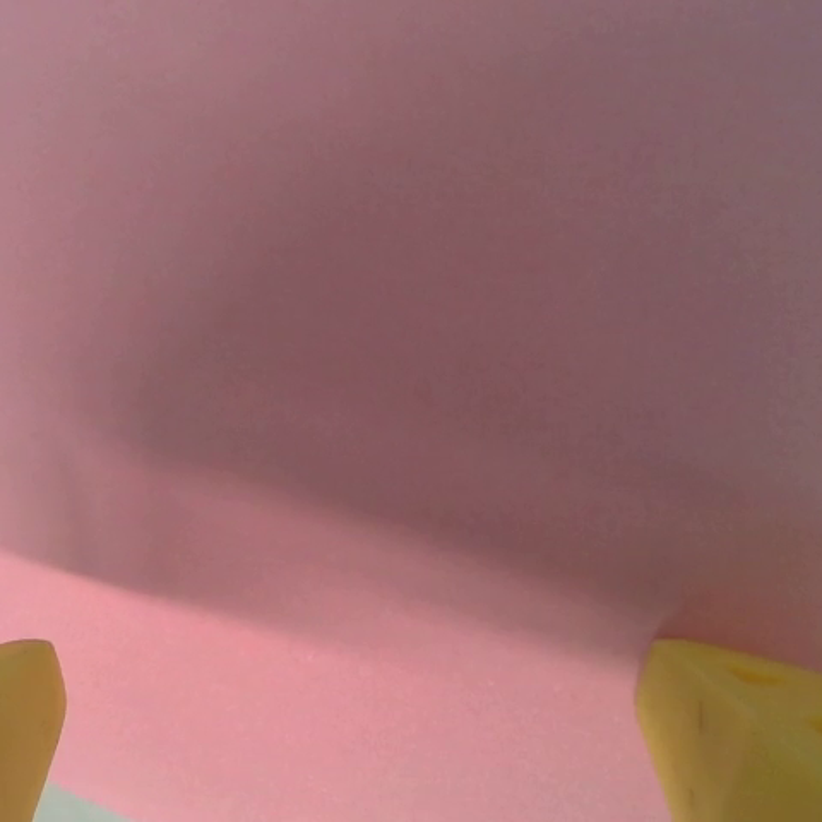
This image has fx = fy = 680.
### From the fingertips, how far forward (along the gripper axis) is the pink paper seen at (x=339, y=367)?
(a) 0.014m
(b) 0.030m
a

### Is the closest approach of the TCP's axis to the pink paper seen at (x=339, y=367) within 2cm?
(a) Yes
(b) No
b

